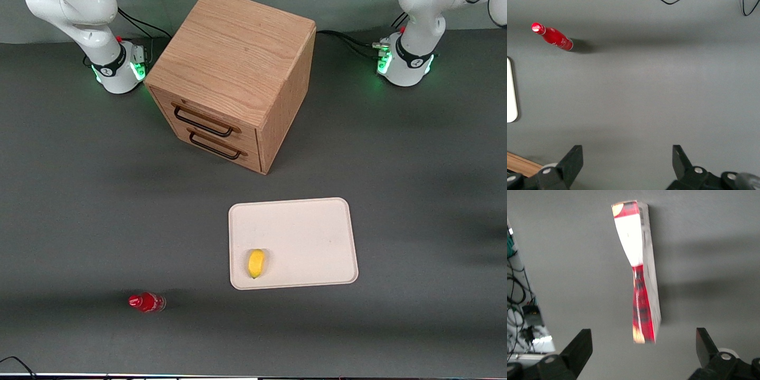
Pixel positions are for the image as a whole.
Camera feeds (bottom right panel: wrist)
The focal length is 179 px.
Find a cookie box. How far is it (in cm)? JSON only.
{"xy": [640, 278], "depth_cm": 28.8}
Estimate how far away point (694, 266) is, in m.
0.35
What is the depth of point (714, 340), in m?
0.38
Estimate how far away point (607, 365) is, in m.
0.47
